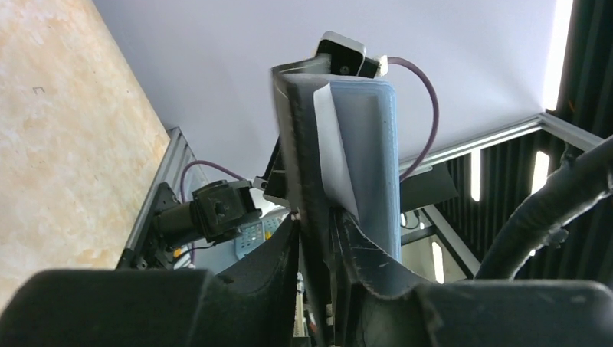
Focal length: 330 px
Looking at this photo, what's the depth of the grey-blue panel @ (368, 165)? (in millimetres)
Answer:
About 134 millimetres.
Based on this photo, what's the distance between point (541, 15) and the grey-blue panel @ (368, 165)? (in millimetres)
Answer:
About 883 millimetres.
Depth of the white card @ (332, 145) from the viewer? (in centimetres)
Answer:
About 12.8 centimetres.
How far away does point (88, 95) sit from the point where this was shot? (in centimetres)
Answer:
About 46.2 centimetres.
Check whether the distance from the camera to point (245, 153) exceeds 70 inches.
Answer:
No.
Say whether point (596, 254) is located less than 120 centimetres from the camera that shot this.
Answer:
No.
